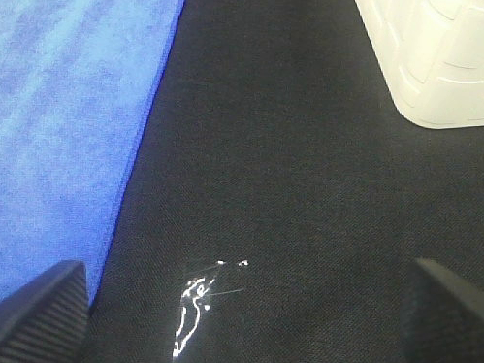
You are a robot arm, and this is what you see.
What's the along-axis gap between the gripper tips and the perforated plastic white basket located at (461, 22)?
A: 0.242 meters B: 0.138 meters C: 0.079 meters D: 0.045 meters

A

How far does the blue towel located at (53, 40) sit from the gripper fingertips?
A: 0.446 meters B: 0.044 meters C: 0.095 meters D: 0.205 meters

A

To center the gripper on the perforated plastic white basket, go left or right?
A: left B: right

B

